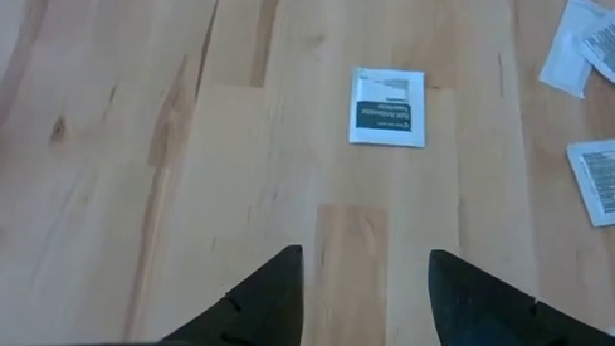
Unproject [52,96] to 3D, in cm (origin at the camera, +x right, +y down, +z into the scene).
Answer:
(-16.9, -5.0, 28.3)

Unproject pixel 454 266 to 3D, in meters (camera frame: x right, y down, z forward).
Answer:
(0.034, 0.021, 0.090)

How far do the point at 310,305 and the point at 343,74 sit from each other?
0.156 meters

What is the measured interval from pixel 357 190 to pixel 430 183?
0.047 meters

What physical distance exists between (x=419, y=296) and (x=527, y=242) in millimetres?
76

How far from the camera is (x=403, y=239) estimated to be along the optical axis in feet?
0.785

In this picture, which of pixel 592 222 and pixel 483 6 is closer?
pixel 592 222

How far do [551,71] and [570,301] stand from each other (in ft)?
0.531

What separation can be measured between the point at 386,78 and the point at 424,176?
0.075 m

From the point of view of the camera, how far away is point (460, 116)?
271 mm

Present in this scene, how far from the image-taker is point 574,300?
0.731ft

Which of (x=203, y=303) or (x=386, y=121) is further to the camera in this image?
(x=386, y=121)

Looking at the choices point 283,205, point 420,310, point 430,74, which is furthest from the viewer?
point 430,74

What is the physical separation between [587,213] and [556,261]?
40 millimetres

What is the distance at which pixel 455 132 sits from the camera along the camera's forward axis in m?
0.266

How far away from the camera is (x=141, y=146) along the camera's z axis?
0.876 feet

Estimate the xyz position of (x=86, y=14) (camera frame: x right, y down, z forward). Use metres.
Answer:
(-0.159, -0.114, 0.309)

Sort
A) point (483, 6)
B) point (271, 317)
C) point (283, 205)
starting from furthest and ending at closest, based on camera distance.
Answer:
point (483, 6), point (283, 205), point (271, 317)

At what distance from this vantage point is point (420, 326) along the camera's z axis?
22.0 centimetres

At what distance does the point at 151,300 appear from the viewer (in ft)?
0.753

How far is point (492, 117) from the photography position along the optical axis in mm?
271

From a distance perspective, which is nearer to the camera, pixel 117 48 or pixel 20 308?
pixel 20 308

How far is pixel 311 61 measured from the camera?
0.290 meters
